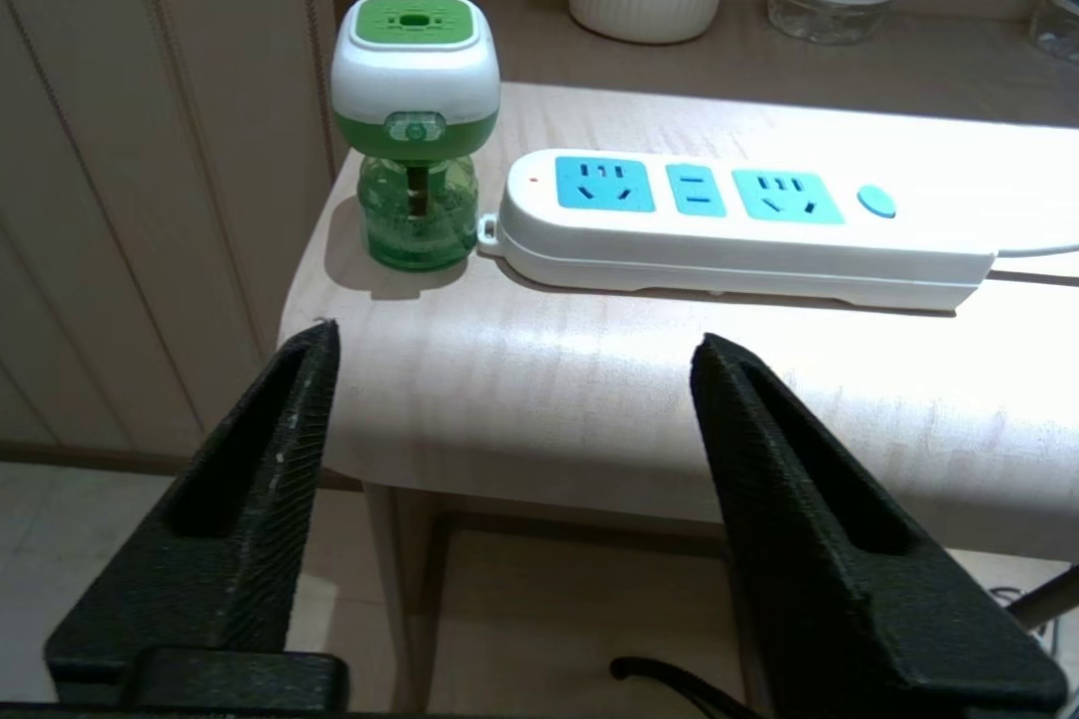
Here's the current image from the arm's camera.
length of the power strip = 6.6 inches
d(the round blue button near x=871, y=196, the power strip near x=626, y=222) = 3.6 inches
